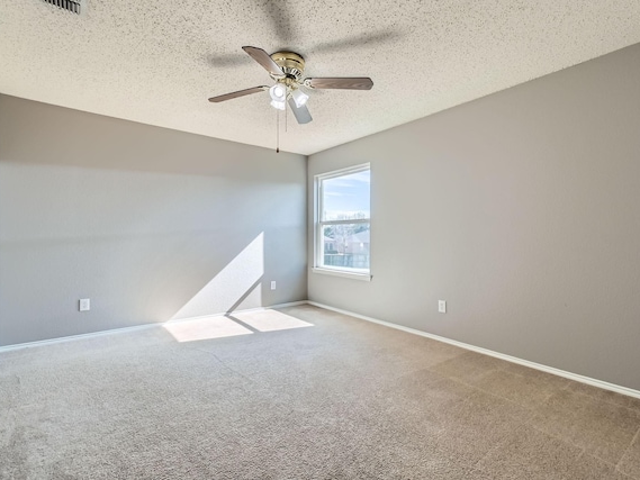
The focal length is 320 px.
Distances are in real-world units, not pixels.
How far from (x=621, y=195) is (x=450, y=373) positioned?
1.78 m

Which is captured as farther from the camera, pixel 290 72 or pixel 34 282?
pixel 34 282

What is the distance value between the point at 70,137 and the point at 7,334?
202cm

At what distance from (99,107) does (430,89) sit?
3.28 meters

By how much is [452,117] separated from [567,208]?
4.52 ft

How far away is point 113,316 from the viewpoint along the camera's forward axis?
3.58 meters

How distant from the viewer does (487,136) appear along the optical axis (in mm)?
3075

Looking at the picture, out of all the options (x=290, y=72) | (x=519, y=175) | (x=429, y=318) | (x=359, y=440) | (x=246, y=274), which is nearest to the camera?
(x=359, y=440)

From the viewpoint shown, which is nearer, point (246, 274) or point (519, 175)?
point (519, 175)

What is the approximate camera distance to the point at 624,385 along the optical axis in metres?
2.33

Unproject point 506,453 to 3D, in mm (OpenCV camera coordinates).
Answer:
(939, 1078, 1665)

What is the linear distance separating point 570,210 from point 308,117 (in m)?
2.20

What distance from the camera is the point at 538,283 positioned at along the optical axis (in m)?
2.76

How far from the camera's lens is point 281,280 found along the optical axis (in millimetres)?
5013

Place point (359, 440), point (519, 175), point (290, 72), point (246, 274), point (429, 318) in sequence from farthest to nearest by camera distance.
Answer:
1. point (246, 274)
2. point (429, 318)
3. point (519, 175)
4. point (290, 72)
5. point (359, 440)

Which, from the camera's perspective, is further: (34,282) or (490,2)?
(34,282)

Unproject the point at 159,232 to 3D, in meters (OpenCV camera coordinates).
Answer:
(-1.96, -0.10, 3.89)

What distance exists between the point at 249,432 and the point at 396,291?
8.32 ft

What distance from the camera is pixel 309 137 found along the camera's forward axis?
14.2ft

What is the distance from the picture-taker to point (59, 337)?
327cm

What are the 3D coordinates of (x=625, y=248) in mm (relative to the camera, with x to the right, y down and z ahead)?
(2136, 63, 2333)

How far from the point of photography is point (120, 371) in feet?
8.48

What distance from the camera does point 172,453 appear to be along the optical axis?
1613 mm
